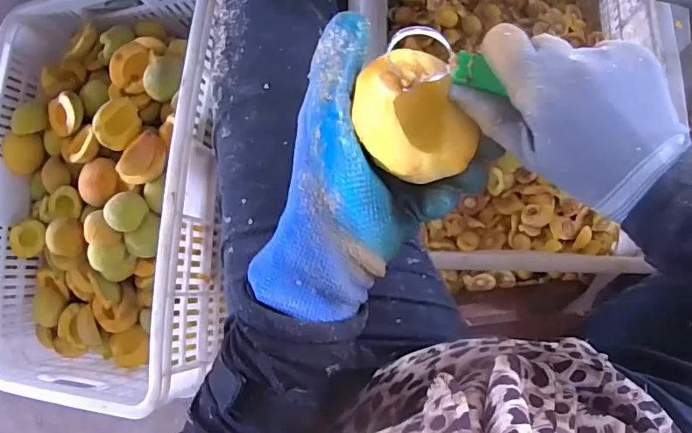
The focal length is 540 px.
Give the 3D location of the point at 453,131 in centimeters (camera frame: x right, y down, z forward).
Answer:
(5.7, -4.5, 28.0)

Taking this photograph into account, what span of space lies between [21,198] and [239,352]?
578 mm

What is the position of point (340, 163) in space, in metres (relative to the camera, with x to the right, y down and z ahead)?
(-0.003, -0.025, 0.260)

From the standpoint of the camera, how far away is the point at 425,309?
40.5cm

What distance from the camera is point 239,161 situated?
0.399 metres

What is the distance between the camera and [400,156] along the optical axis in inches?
10.53

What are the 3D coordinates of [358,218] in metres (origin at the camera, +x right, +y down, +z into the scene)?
(0.006, 0.001, 0.270)

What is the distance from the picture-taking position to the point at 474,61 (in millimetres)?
260

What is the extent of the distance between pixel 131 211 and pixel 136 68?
191mm

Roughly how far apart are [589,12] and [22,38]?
0.824 meters

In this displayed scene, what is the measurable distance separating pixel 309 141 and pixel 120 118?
1.444ft

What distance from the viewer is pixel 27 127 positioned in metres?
0.651

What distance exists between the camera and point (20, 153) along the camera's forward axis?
0.656 metres

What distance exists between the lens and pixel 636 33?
0.526 m

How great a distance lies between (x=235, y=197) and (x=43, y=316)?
0.514 metres

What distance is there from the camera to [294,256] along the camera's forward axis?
0.265m

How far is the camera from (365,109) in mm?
268
